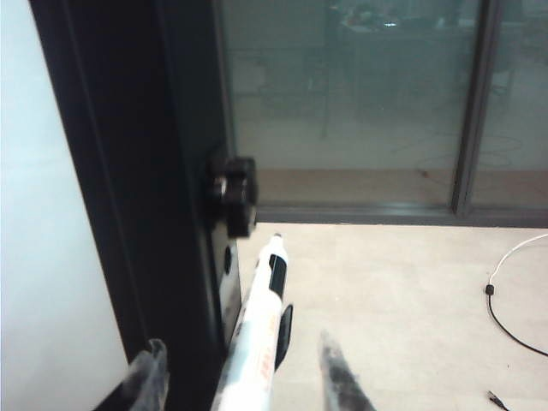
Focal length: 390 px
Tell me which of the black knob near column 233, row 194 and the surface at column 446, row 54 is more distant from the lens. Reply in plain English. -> In terms of distance to the camera, between the black knob near column 233, row 194 and the surface at column 446, row 54 the larger belongs to the surface at column 446, row 54.
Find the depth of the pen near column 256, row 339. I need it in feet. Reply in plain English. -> The pen near column 256, row 339 sits 0.4 ft from the camera.
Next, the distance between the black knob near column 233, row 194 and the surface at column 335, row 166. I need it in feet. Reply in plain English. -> The actual distance between the black knob near column 233, row 194 and the surface at column 335, row 166 is close to 5.4 ft.
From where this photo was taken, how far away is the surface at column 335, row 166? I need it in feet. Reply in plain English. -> From the viewpoint of this photo, the surface at column 335, row 166 is 5.6 ft away.
